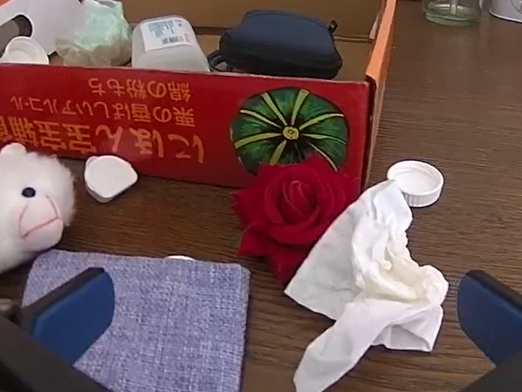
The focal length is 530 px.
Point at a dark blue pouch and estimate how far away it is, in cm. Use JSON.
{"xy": [283, 49], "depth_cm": 30.0}
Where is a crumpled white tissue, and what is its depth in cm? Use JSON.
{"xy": [372, 276], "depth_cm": 20.3}
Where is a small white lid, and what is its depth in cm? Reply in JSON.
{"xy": [110, 178], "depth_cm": 28.2}
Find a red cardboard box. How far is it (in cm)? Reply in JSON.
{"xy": [138, 127], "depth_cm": 27.8}
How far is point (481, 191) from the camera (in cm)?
28.3
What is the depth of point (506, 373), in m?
0.067
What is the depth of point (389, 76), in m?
0.407
